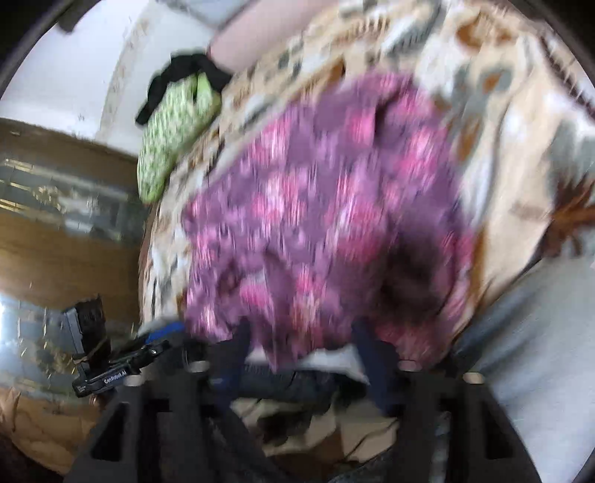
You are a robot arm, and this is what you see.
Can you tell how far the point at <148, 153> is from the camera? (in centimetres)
Approximately 61.5 cm
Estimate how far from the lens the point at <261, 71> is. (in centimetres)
Approximately 47.5 cm
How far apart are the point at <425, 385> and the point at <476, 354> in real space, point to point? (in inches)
Approximately 3.3 in
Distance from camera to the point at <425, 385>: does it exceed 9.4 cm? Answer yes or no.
No
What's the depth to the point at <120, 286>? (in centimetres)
Approximately 94.9 cm
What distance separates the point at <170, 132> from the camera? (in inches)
Approximately 22.1 in
